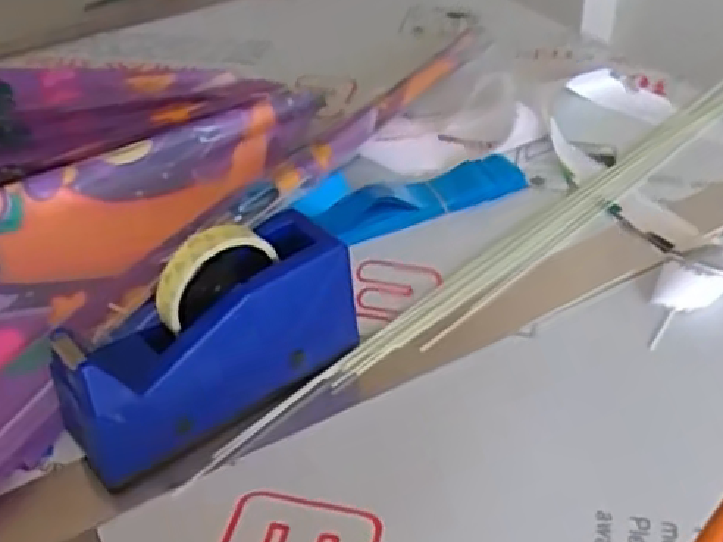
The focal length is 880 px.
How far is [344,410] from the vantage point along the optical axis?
23.92 inches

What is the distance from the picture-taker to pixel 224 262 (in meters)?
0.576

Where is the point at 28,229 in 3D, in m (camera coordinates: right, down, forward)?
(-0.284, -0.035, 0.751)

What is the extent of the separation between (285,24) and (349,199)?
0.567 metres

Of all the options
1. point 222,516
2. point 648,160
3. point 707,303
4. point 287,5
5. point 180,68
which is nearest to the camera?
point 222,516

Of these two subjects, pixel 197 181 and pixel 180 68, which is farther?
pixel 180 68

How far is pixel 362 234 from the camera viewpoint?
75.2cm

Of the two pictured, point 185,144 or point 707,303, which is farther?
point 185,144

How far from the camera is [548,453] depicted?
2.000ft

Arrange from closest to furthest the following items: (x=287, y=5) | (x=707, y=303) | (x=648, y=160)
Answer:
(x=707, y=303)
(x=648, y=160)
(x=287, y=5)

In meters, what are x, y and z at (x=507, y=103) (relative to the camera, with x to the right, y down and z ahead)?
(0.147, -0.168, 0.888)

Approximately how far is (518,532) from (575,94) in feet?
1.518

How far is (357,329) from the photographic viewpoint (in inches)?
25.58

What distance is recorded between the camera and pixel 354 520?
53.3 centimetres

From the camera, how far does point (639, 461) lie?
1.995ft

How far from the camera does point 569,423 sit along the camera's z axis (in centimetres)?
61.5

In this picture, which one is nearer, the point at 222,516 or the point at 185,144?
the point at 222,516

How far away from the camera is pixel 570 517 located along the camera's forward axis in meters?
0.606

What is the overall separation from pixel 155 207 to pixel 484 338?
31.4cm

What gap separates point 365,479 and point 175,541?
0.426 feet

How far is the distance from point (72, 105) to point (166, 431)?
509 mm

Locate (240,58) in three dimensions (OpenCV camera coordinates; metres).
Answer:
(-0.141, -0.248, 1.028)

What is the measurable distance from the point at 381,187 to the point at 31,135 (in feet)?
1.242
